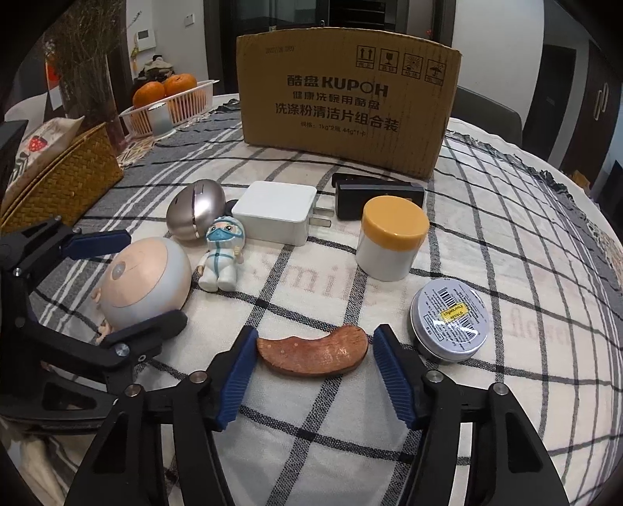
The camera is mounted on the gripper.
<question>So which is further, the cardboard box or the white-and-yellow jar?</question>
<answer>The cardboard box, it's more distant.</answer>
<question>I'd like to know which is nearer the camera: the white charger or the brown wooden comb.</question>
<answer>The brown wooden comb.</answer>
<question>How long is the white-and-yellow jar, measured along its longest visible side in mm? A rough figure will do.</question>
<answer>Best guess, 53 mm.</answer>
